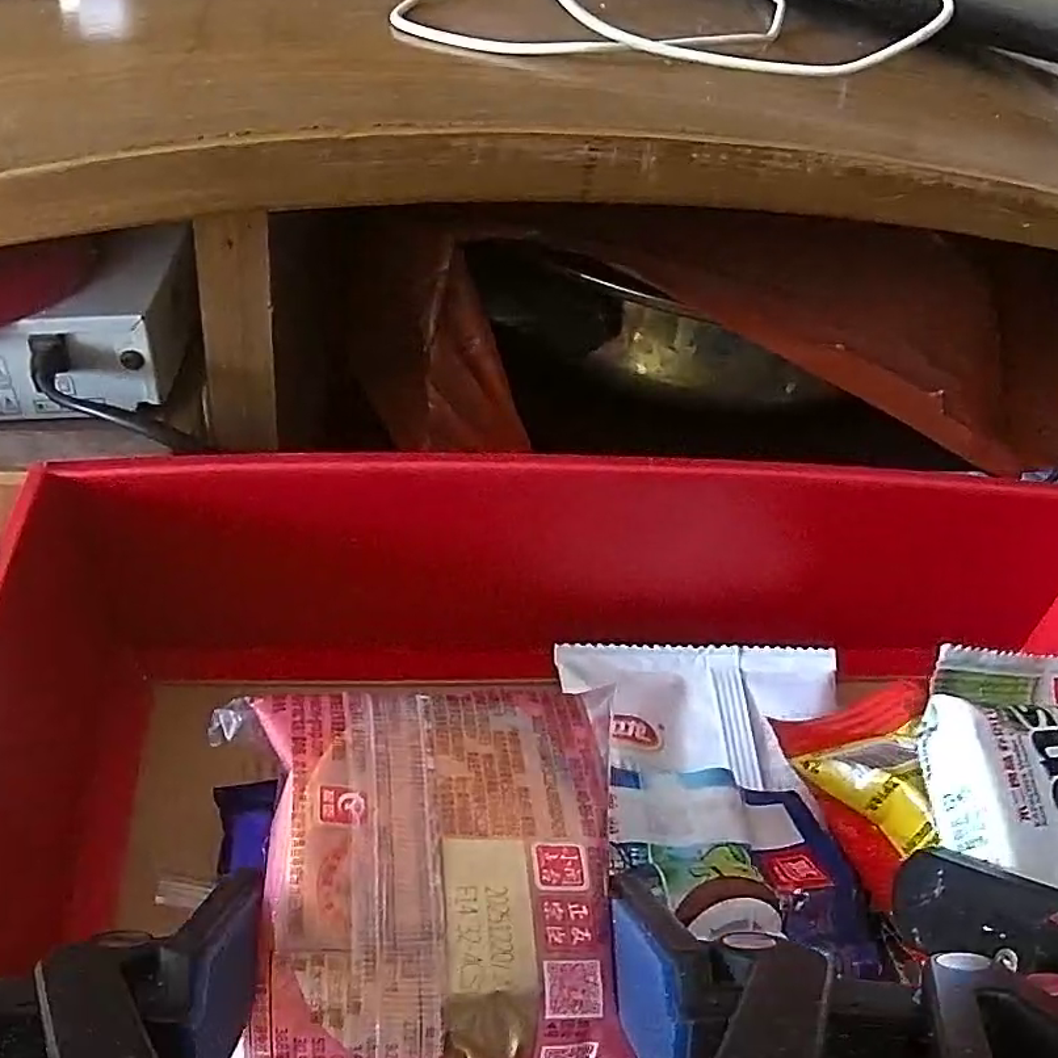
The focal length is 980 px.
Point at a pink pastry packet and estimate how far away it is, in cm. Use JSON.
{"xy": [435, 903], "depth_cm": 13.6}
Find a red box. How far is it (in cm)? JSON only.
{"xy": [553, 562], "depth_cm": 23.0}
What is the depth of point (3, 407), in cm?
26.1
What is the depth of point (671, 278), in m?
0.299
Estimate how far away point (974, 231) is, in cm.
20.7
